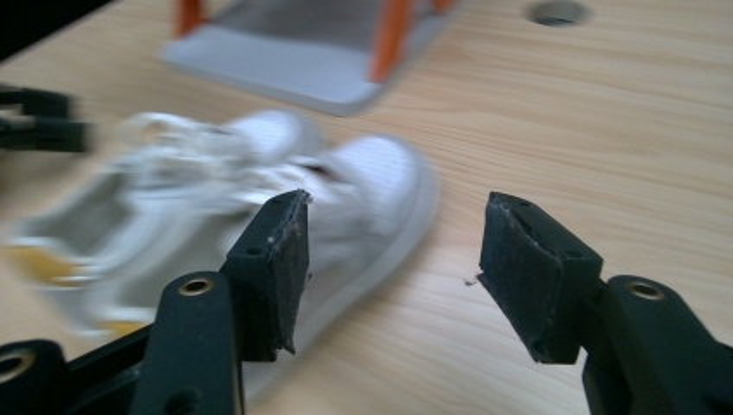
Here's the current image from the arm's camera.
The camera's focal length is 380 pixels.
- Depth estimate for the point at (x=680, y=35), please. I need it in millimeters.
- 272 mm
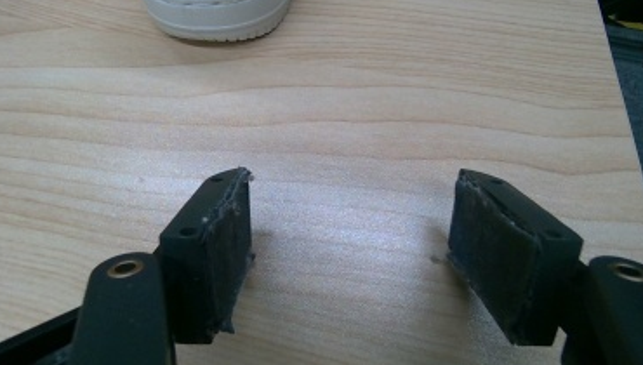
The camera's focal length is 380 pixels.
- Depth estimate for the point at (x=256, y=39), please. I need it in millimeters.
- 149 mm
